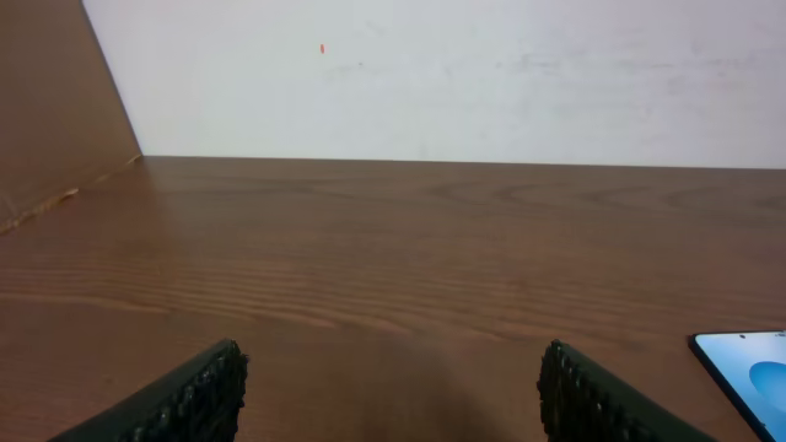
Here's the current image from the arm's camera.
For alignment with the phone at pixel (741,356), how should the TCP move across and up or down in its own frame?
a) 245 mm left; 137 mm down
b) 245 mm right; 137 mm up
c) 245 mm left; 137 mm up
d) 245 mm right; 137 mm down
d
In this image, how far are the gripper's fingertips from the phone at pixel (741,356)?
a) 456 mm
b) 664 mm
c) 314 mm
c
